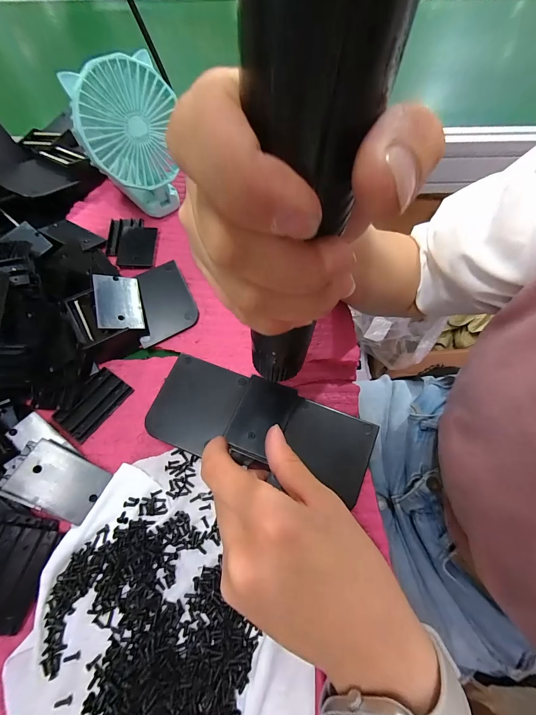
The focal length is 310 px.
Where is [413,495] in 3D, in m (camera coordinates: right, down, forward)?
(0.171, 0.163, 0.362)

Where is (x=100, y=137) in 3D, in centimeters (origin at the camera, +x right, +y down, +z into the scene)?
(-15.0, -19.6, 27.3)

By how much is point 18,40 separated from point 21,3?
0.591 feet

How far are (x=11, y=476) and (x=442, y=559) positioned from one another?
0.411m

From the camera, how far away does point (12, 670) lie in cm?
17.0

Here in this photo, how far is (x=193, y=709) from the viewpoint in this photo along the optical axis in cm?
16.1

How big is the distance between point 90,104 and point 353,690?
0.424m

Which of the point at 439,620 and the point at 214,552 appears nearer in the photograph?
the point at 214,552

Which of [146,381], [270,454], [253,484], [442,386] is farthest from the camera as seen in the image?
[442,386]

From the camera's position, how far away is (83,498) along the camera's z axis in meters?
0.210

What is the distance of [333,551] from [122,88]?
1.257 ft

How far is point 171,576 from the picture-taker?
0.194 meters

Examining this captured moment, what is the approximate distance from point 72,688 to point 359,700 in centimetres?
15.7

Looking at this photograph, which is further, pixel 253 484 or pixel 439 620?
pixel 439 620

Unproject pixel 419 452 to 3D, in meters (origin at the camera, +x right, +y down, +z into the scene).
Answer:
(0.192, 0.120, 0.389)

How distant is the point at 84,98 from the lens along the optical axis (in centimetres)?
25.4

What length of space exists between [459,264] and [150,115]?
31.0 centimetres

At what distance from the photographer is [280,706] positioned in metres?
0.166

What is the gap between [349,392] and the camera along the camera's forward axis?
0.257 metres

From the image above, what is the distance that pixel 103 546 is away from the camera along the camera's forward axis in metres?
0.199

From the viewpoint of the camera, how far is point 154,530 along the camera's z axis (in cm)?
20.4

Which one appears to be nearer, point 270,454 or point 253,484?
point 253,484

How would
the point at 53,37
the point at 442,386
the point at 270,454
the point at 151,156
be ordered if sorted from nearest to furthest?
the point at 270,454 < the point at 151,156 < the point at 442,386 < the point at 53,37
